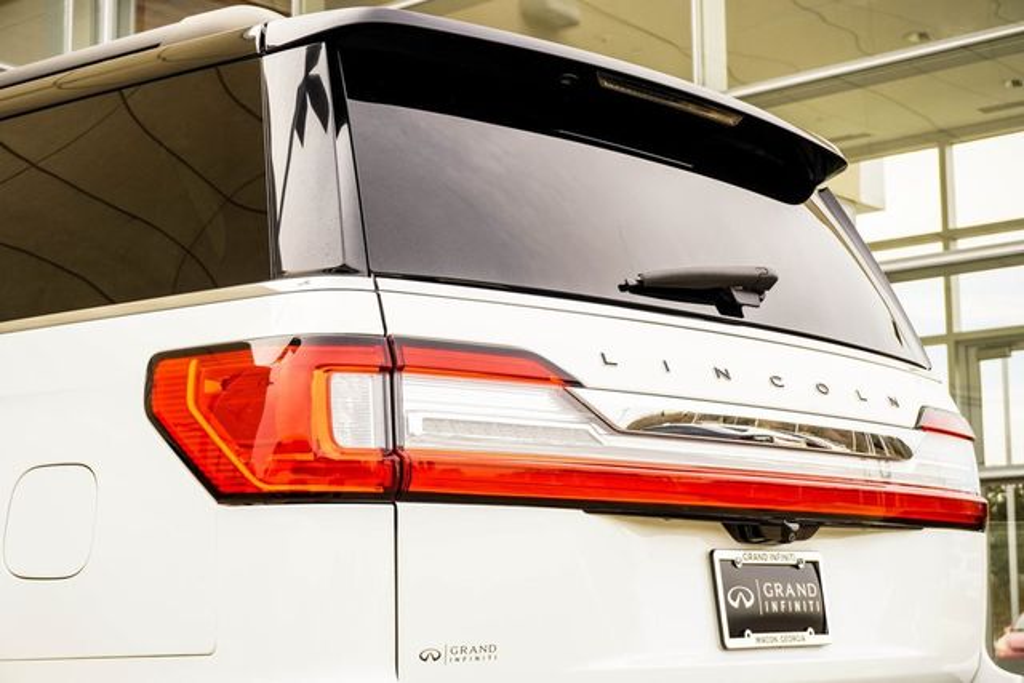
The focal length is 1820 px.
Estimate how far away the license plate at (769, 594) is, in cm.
307.2
